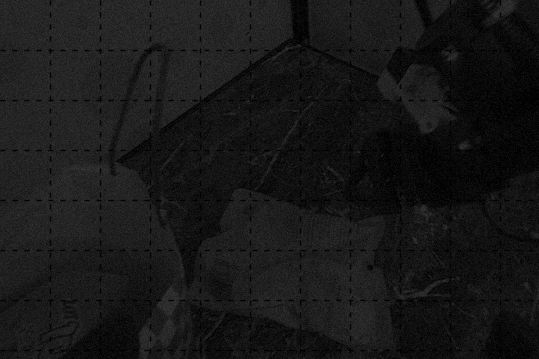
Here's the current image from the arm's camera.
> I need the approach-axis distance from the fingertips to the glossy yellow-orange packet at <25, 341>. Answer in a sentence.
The approach depth from the fingertips to the glossy yellow-orange packet at <25, 341> is about 0.101 meters.
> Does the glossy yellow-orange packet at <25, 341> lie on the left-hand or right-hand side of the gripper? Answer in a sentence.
Relative to the gripper, the glossy yellow-orange packet at <25, 341> is on the left.
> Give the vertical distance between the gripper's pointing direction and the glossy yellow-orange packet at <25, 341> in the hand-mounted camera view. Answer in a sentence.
Measured in the wrist cam image, the glossy yellow-orange packet at <25, 341>'s vertical distance from the end effector's aim line is 0.147 meters down.
